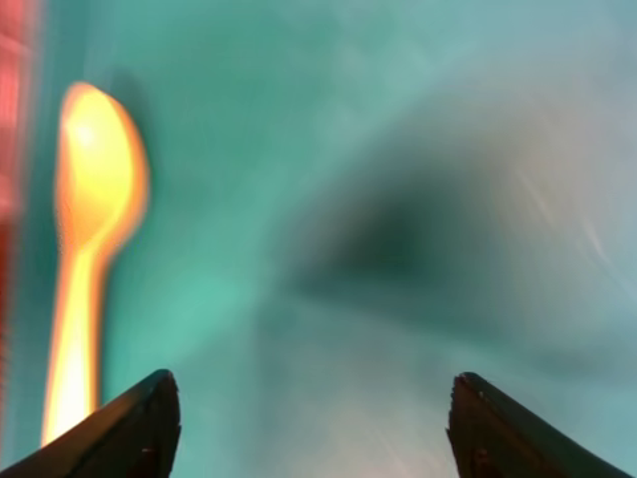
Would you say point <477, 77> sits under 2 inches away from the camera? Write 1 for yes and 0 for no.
0
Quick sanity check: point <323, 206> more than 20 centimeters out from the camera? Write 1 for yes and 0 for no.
0
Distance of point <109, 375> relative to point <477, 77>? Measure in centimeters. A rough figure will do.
16 centimeters
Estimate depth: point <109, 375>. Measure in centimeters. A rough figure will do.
16 centimeters
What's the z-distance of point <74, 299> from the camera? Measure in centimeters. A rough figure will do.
15 centimeters
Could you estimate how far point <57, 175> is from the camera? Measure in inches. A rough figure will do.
6 inches
